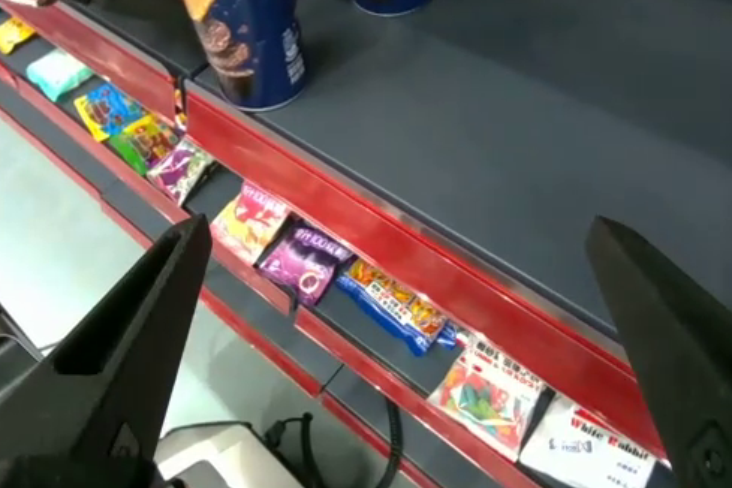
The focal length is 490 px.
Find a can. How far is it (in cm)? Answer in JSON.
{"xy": [238, 8], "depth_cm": 27.0}
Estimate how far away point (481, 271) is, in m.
0.269
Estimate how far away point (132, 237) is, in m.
1.336
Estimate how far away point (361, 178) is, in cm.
30.4
